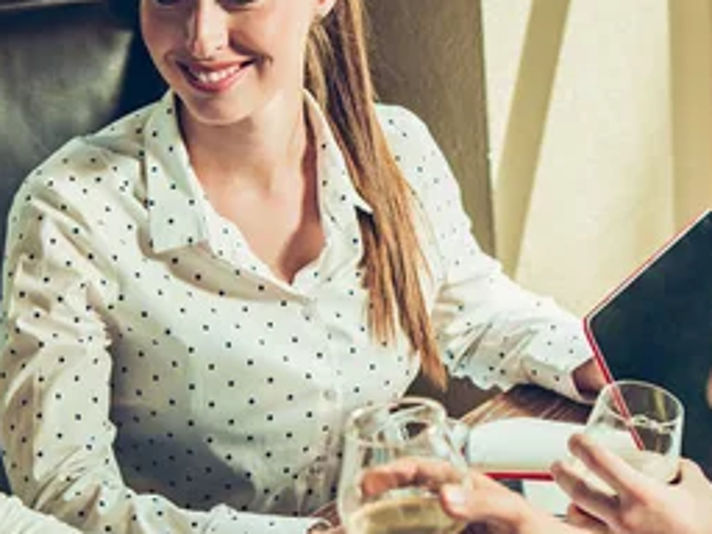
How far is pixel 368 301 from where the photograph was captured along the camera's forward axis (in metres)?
2.19

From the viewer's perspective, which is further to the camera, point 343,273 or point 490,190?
point 490,190

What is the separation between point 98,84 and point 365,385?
2.21ft

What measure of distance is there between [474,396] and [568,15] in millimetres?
571

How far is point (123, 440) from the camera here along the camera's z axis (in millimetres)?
2098

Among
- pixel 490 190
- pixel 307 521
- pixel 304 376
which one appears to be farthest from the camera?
pixel 490 190

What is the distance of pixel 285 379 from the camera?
211cm

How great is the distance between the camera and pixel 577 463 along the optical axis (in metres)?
1.65

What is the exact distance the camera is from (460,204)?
8.03 ft

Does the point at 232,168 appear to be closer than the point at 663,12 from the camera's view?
Yes

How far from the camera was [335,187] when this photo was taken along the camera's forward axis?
2203 mm

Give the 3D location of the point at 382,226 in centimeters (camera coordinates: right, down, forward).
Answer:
(3, -5, 222)

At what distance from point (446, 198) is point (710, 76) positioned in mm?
696

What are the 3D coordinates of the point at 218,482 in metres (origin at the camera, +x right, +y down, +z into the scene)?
(-0.16, 0.25, 2.12)

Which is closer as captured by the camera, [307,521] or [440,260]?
[307,521]

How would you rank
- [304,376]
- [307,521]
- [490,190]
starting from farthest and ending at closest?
1. [490,190]
2. [304,376]
3. [307,521]

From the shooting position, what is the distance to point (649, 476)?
1.67 metres

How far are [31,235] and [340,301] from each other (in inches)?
14.6

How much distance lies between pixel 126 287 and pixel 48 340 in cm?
13

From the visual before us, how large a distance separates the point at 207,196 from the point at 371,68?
24.2 inches

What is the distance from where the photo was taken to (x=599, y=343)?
1.94 m

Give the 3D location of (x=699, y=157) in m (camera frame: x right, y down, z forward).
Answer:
(0.53, -0.17, 2.87)

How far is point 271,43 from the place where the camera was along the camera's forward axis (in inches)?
82.5
